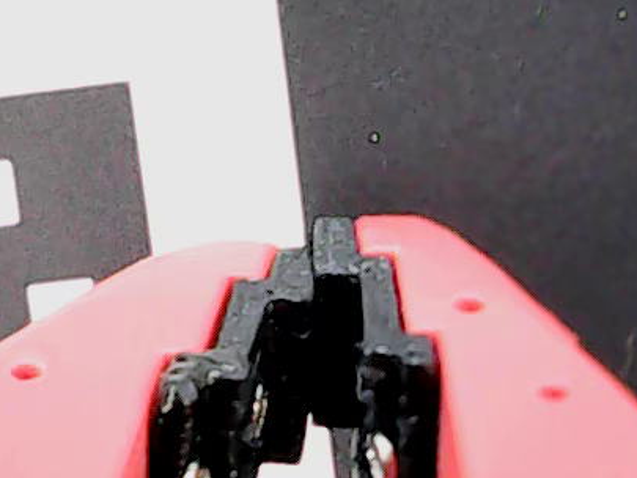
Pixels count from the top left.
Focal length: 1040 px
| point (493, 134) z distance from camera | 8.1 centimeters |
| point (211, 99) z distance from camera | 8.1 centimeters |
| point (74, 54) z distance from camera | 8.1 centimeters |
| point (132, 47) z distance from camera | 8.1 centimeters |
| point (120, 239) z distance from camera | 8.2 centimeters |
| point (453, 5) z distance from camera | 8.0 centimeters |
